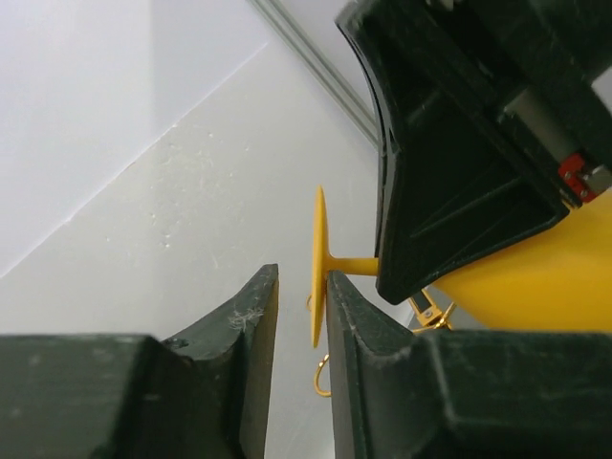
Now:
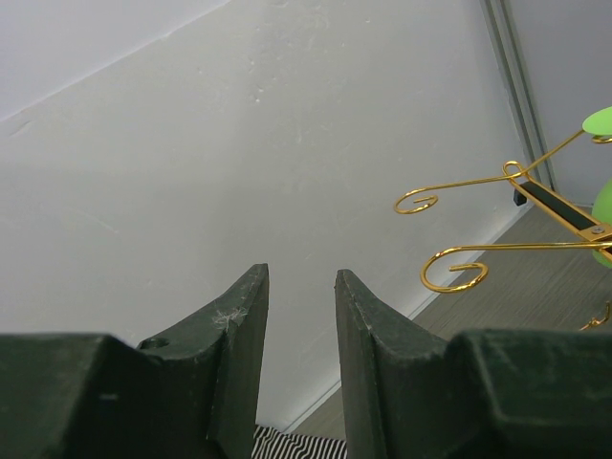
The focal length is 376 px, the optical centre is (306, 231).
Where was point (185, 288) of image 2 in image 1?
hidden
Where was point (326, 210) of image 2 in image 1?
hidden
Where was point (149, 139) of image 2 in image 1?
[73, 313]
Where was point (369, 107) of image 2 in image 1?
[271, 216]
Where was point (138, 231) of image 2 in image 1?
hidden
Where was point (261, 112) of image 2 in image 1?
[173, 254]
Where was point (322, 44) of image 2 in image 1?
[212, 180]
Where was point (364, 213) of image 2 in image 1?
[298, 308]
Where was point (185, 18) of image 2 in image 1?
[83, 200]
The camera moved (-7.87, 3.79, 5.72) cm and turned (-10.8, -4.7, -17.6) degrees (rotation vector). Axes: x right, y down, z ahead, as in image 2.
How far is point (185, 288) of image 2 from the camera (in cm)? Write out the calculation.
In image 1: hidden, so can't triangulate
Depth by eye ≈ 52.5 cm
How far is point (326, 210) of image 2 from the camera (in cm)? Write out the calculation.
In image 1: hidden, so can't triangulate
Depth by eye ≈ 59.5 cm
